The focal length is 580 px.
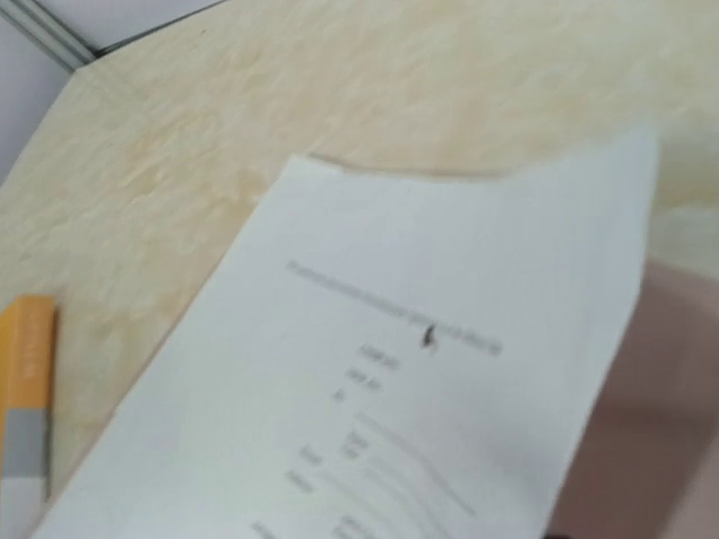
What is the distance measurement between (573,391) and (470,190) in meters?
0.088

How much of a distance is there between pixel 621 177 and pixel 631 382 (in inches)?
2.77

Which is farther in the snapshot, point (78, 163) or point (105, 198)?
point (78, 163)

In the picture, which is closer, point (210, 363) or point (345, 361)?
point (345, 361)

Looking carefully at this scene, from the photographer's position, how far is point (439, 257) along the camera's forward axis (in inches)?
8.04

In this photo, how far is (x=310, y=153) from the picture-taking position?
0.278 m

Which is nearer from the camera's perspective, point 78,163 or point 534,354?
point 534,354

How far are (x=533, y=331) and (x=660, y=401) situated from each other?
0.044 meters

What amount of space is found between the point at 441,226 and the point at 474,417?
0.244 ft

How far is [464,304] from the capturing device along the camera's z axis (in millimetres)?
189

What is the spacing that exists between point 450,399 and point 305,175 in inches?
5.47

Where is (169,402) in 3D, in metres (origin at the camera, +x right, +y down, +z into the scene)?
(-0.083, 0.058, 0.241)

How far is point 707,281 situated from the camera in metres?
0.149

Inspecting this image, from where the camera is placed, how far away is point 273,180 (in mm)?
283

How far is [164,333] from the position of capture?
0.889 feet

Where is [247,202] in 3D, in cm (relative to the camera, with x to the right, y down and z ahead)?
(-5.7, -3.4, 28.6)

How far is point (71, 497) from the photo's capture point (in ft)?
0.785

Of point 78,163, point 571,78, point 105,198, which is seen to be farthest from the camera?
point 78,163

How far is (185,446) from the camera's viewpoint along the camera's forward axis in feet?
0.726

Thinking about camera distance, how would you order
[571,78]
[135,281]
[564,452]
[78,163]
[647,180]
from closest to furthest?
[564,452]
[647,180]
[571,78]
[135,281]
[78,163]

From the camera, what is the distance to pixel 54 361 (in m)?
0.319

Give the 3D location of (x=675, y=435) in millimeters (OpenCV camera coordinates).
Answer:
(81, 42, 133)
